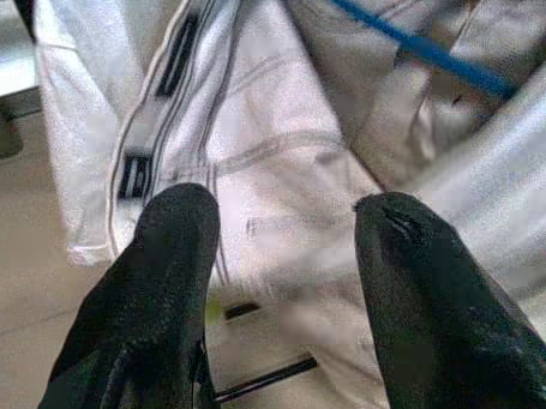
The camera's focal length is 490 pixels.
<question>The spot at pixel x=76, y=5 is how far from the camera (cm)? Answer in a sentence.</question>
<answer>Looking through the camera, the spot at pixel x=76, y=5 is about 25.8 cm away.</answer>
<question>Compute the depth of the spot at pixel x=168, y=272 in camera coordinates. (in cm) Answer in a sentence.</question>
<answer>The z-distance from the camera to the spot at pixel x=168, y=272 is 7.1 cm.</answer>
<question>I want the depth gap: how far behind the spot at pixel x=173, y=299 is the spot at pixel x=292, y=384 (cm)? Answer in a sentence.</question>
<answer>In this image, the spot at pixel x=292, y=384 is behind the spot at pixel x=173, y=299 by roughly 77.3 cm.</answer>
<question>Guess how far the spot at pixel x=178, y=274 is from the lens. (in cm) Answer in a sentence.</question>
<answer>The estimated depth of the spot at pixel x=178, y=274 from the camera is 7.2 cm.</answer>
<question>Tell me the distance from the camera to the spot at pixel x=153, y=211. (in cm) Answer in a sentence.</question>
<answer>From the viewpoint of this photo, the spot at pixel x=153, y=211 is 8.7 cm away.</answer>
<question>What's the camera's distance to the spot at pixel x=245, y=367 (cm)? Answer in a sentence.</question>
<answer>Seen from the camera, the spot at pixel x=245, y=367 lies at a depth of 85.9 cm.</answer>
